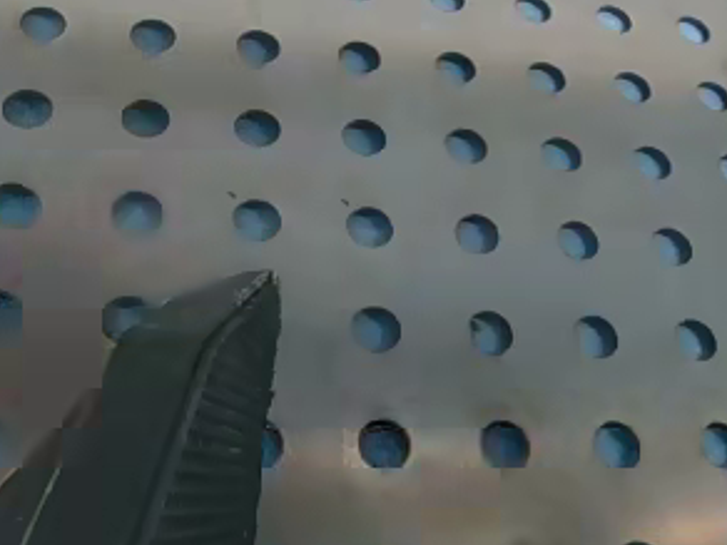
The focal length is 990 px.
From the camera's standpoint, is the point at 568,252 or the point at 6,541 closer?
the point at 6,541

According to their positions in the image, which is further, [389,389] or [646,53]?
[646,53]

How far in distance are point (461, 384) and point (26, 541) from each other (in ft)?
0.284

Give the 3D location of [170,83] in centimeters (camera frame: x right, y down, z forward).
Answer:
(-3.1, -3.0, 15.6)

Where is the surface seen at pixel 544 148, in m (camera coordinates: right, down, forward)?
(0.031, -0.022, 0.168)

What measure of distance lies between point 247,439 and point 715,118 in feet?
0.407

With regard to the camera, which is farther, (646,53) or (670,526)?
(646,53)

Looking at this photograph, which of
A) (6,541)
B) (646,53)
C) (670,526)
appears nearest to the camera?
(6,541)

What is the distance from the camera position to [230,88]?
0.518 feet

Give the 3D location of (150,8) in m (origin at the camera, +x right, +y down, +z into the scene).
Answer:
(-0.035, -0.044, 0.162)

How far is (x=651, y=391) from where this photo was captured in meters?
0.150

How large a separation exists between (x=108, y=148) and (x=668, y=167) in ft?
0.310

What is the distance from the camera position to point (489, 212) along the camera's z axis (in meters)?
0.158

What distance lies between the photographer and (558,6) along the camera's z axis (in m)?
0.182

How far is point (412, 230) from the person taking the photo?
0.505 ft

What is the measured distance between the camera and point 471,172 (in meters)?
0.161

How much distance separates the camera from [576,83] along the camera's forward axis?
17.4cm

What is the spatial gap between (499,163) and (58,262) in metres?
0.071

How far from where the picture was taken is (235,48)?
16.2 cm

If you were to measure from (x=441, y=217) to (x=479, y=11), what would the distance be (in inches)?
1.80

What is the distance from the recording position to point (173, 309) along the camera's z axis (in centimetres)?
8.6

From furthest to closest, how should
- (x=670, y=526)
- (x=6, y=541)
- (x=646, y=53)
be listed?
(x=646, y=53) > (x=670, y=526) > (x=6, y=541)

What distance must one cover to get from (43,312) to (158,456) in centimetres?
7.5
